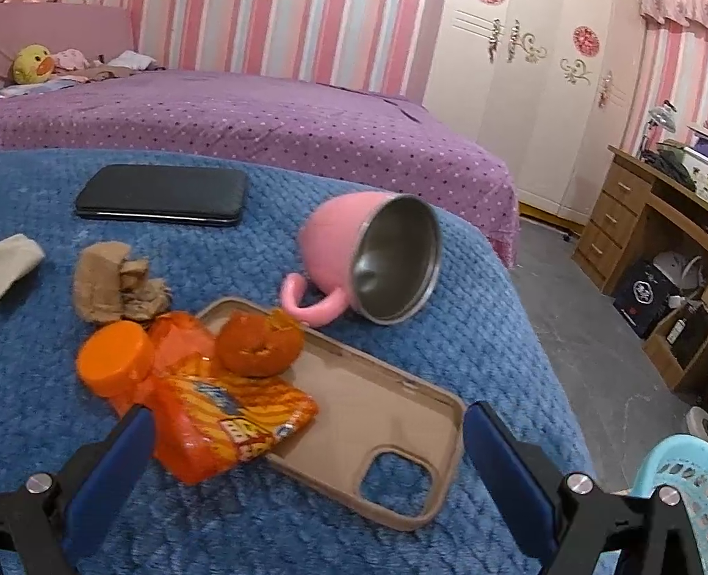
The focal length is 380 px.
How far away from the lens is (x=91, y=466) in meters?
0.064

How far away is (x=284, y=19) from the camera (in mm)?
2199

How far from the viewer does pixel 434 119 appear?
1.436 meters

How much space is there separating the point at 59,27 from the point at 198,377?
2509mm

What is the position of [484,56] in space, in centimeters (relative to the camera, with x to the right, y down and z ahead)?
(83.6, -138.7, 187.6)

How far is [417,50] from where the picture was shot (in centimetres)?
230.6

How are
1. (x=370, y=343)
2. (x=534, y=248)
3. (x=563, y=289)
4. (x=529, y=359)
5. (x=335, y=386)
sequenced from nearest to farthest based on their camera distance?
(x=335, y=386) < (x=370, y=343) < (x=529, y=359) < (x=563, y=289) < (x=534, y=248)

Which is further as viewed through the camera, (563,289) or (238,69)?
(238,69)

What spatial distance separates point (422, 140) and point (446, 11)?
150.3 centimetres

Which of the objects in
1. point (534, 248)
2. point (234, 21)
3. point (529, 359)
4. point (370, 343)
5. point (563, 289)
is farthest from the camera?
point (234, 21)

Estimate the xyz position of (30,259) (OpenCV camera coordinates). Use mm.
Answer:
(-201, -19, 171)

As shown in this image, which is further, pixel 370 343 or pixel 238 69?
pixel 238 69

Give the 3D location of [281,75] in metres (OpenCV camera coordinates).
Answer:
(-0.498, -1.582, 2.443)

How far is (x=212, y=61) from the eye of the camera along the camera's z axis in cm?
232.9

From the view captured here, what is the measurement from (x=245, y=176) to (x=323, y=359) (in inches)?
8.44

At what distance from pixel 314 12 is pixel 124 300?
111.70 inches

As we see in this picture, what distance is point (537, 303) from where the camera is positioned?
1420 millimetres

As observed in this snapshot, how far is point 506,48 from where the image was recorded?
183.8 cm

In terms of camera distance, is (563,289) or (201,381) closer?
(201,381)

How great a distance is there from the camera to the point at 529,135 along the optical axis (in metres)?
2.139

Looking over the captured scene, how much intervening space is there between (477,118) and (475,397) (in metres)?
2.317

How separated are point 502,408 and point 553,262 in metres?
1.996

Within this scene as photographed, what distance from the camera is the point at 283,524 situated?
4.67 inches
